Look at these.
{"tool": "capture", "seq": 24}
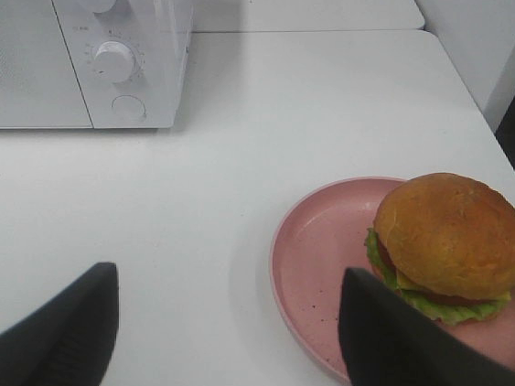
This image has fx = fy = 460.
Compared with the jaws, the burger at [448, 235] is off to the right.
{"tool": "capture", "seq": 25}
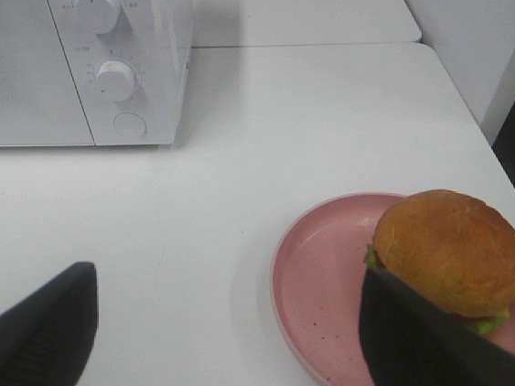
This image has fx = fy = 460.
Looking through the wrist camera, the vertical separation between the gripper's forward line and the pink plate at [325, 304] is 17 centimeters down.
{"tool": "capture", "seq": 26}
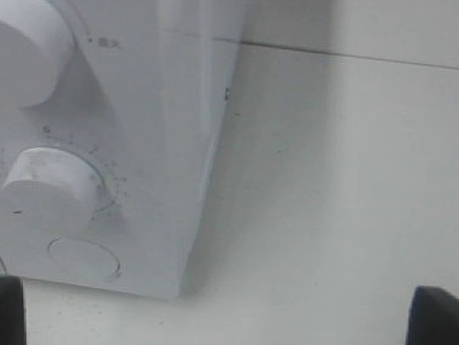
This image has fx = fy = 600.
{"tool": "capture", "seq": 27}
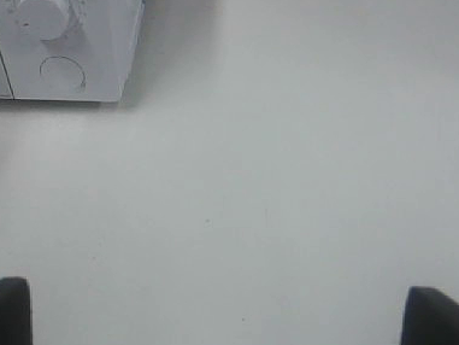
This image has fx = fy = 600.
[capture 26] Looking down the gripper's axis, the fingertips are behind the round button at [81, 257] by 16 centimeters.
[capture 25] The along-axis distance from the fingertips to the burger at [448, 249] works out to 18 centimeters.
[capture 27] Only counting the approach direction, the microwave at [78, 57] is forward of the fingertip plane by 39 centimeters.
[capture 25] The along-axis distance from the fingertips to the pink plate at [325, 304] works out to 22 centimeters.
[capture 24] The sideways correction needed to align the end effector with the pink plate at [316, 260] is 8 centimeters right.
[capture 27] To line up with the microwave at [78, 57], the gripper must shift left.
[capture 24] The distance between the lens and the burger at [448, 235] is 31 centimeters.
